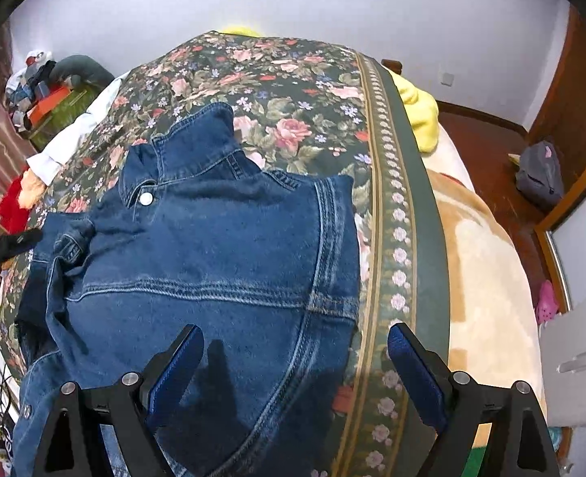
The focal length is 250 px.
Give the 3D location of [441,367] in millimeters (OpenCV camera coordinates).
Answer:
(54, 45, 69)

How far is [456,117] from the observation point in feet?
4.255

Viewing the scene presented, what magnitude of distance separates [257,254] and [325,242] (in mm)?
49

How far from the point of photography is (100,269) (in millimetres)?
193

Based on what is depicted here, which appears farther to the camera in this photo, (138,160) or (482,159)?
(482,159)

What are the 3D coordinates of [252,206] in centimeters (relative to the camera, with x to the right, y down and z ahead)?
(-3.6, -2.9, 22.2)

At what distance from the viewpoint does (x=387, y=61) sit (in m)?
0.646

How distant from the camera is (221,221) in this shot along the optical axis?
0.218m

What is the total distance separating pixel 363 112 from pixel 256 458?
0.384 m

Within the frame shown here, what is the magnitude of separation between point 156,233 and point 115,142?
1.147 feet

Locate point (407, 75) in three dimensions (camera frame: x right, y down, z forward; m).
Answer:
(0.699, -1.027, 1.185)

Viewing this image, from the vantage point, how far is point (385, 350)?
0.151m

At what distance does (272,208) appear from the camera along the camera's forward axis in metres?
0.208

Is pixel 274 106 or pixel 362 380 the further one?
pixel 274 106

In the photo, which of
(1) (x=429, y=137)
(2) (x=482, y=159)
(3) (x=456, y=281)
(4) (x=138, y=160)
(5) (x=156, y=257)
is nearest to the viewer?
(3) (x=456, y=281)

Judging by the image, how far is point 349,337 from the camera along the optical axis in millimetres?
141

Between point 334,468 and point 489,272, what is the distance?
197 mm

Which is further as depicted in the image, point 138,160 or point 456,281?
point 138,160

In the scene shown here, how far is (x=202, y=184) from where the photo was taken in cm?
25.3

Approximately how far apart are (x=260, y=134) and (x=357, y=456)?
1.100 feet

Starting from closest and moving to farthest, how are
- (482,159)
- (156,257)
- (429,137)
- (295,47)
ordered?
(156,257) → (429,137) → (295,47) → (482,159)

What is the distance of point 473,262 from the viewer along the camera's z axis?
17.2cm

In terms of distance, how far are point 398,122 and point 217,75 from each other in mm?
463
